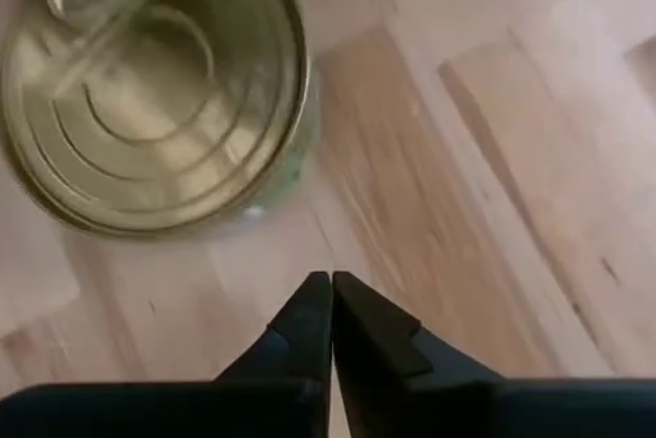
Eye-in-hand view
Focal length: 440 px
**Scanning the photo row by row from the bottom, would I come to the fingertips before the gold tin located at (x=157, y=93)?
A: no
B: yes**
B

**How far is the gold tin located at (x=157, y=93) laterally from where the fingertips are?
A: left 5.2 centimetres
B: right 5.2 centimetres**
A

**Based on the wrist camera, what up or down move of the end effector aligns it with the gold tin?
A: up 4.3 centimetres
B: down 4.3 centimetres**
A

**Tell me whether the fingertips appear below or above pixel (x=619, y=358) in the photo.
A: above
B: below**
A

